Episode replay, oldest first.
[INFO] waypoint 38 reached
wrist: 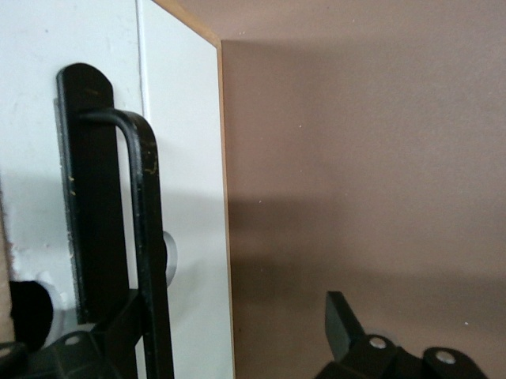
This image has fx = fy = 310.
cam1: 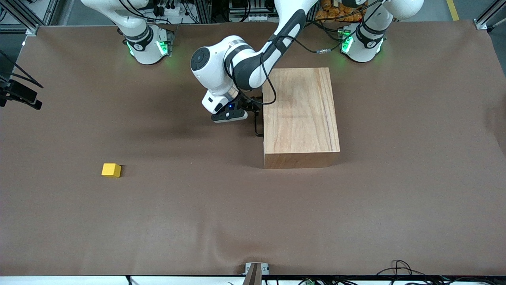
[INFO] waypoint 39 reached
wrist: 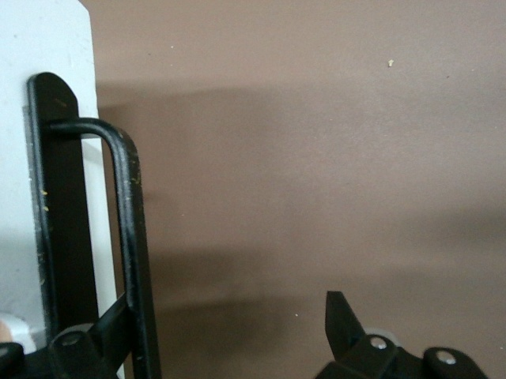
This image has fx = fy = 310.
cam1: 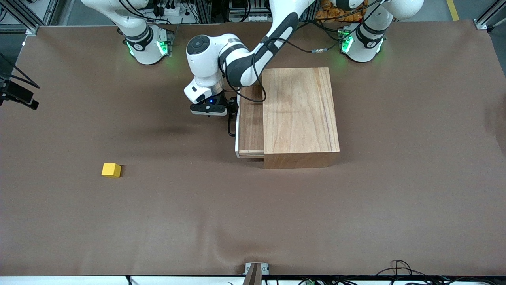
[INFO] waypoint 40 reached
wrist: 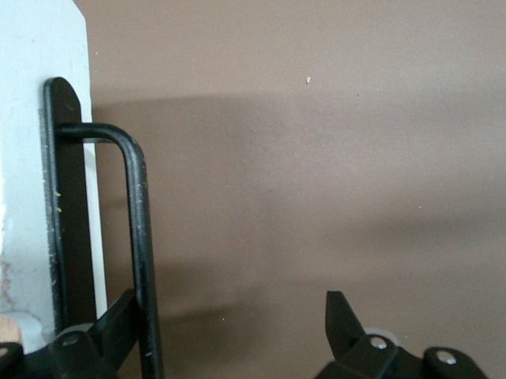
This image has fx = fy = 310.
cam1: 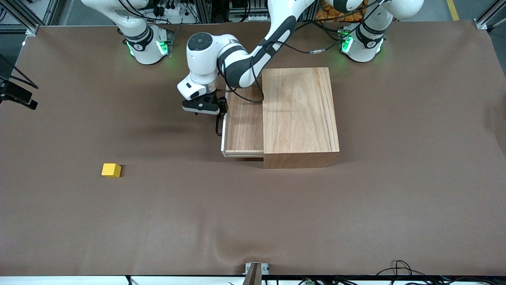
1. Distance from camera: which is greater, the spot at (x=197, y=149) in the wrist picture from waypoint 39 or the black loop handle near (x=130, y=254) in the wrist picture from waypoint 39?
The spot at (x=197, y=149) in the wrist picture from waypoint 39
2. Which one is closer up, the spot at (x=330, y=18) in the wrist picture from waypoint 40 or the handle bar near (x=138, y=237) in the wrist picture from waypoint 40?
The handle bar near (x=138, y=237) in the wrist picture from waypoint 40
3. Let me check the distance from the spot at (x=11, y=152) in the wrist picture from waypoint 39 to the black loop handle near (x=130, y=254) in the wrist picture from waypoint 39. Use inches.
About 2.5 inches
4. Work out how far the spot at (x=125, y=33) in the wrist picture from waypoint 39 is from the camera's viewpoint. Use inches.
About 11.2 inches
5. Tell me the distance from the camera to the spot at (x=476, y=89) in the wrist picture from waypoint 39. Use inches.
About 10.4 inches
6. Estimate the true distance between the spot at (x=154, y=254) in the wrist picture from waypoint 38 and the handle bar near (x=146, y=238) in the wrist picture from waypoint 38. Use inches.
About 0.3 inches
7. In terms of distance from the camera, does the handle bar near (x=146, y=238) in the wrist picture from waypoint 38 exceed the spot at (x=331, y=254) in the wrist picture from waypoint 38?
Nope
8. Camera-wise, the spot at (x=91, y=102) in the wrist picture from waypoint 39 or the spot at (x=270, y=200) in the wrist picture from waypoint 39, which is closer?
The spot at (x=91, y=102) in the wrist picture from waypoint 39
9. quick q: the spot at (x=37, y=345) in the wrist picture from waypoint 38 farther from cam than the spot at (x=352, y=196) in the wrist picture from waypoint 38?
Nope
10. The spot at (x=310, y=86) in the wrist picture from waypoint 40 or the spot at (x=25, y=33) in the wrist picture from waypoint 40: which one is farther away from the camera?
The spot at (x=310, y=86) in the wrist picture from waypoint 40
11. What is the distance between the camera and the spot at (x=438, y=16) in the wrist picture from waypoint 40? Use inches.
About 12.1 inches
